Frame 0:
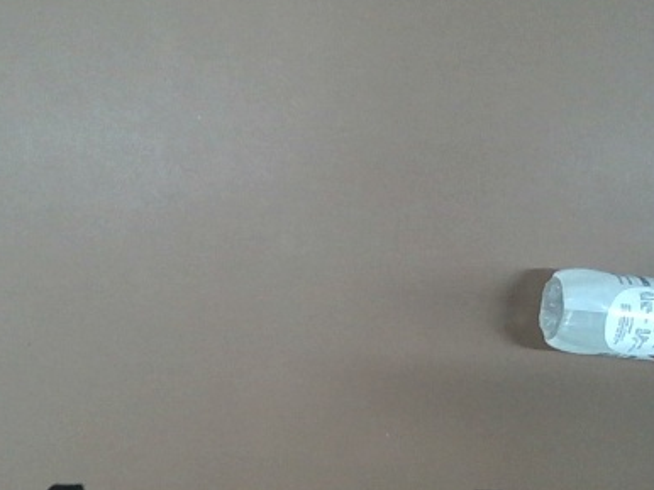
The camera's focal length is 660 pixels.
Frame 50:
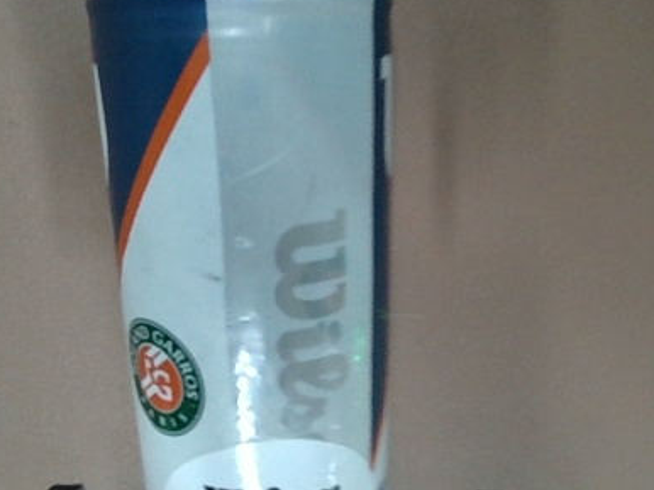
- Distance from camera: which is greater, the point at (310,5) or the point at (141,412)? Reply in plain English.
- The point at (141,412) is deeper.
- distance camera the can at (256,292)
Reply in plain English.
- Roughly 146 mm.
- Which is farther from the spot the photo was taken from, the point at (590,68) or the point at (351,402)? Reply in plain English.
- Farther: the point at (590,68)
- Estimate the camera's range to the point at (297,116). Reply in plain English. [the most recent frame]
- Estimated at 139 mm.
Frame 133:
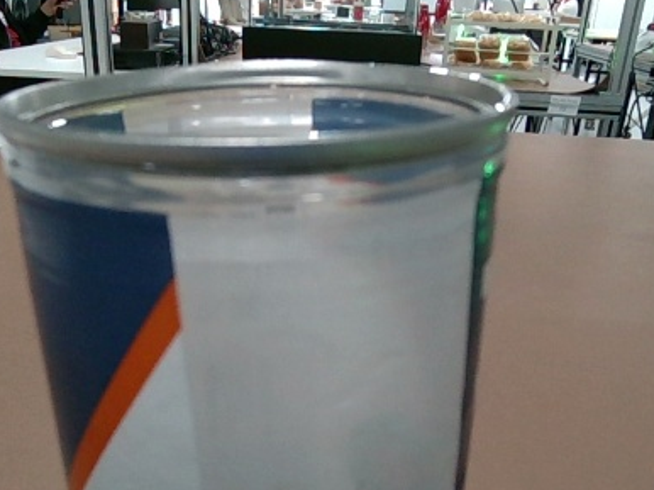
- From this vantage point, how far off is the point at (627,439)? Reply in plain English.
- Close to 365 mm.
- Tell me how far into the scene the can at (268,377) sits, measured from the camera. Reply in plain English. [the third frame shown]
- Roughly 83 mm.
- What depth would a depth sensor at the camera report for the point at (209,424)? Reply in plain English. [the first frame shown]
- It's roughly 629 mm from the lens.
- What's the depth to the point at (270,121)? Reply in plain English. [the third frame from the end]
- The camera is 613 mm from the point at (270,121).
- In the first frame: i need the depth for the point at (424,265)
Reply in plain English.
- 621 mm, roughly.
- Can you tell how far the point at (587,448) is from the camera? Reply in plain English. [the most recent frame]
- About 357 mm from the camera.
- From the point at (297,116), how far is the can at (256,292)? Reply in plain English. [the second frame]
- Roughly 39 mm in a straight line.
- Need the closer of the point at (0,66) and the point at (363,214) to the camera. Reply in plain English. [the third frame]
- I'd say the point at (363,214).
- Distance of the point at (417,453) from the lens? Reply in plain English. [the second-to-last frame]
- Close to 245 mm.
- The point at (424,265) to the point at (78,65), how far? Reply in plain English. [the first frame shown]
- roughly 369 mm
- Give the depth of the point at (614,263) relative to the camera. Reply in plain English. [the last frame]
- Depth: 617 mm.
